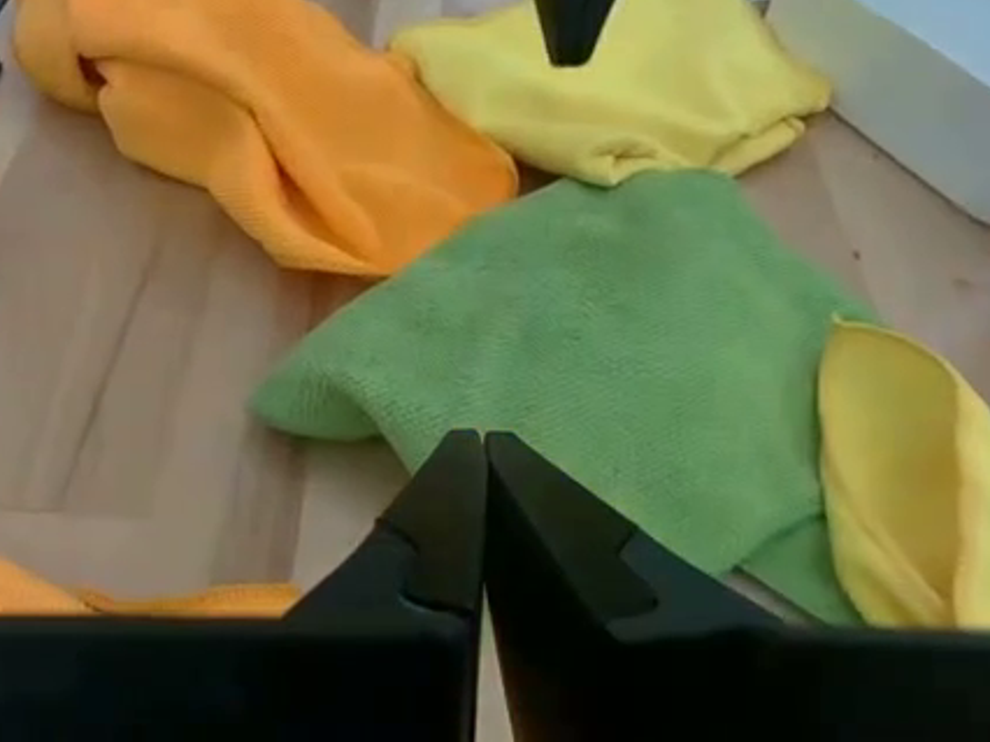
Operator: If you stood in front of the camera facing into its lens, which hand would be on the side of the orange microfiber towel seen at [242, 98]: right or left?
Robot: right
Operator: Seen through the front of a slide of this image, which side holds the orange microfiber towel seen at [242, 98], left or right?
Robot: left
